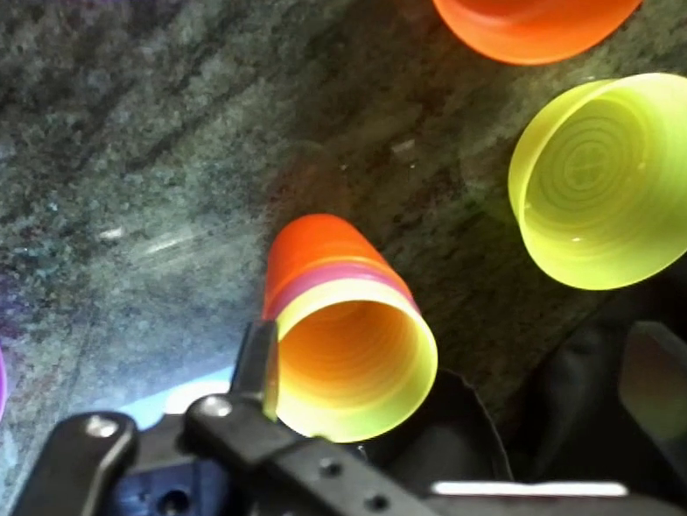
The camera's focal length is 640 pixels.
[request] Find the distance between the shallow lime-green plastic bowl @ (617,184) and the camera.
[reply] Approximately 39.5 centimetres.
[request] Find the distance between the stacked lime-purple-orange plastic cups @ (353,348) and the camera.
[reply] Approximately 33.5 centimetres.
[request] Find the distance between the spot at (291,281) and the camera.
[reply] Approximately 29.0 centimetres.
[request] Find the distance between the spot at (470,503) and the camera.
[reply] Approximately 9.1 centimetres.
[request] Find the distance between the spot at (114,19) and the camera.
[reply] Approximately 31.1 centimetres.
